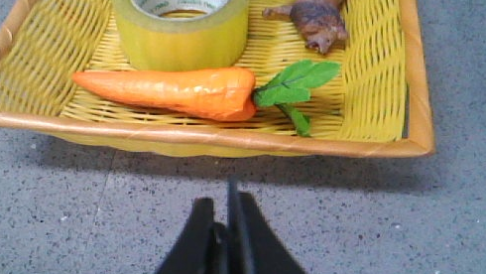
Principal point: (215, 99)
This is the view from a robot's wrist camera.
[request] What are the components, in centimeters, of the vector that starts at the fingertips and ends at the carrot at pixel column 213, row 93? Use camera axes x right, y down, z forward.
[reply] (-0.4, -3.6, 21.8)
